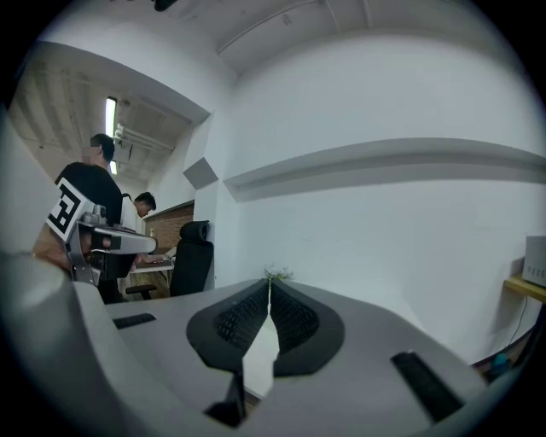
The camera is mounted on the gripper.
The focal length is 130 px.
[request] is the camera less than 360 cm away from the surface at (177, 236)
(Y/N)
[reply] Y.
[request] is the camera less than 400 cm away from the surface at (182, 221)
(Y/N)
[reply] Y.
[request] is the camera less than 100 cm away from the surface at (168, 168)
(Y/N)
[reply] N.
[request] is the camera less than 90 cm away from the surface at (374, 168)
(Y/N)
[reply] Y.
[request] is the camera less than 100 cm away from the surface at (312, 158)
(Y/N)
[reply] Y.
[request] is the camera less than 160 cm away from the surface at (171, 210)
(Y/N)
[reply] N.
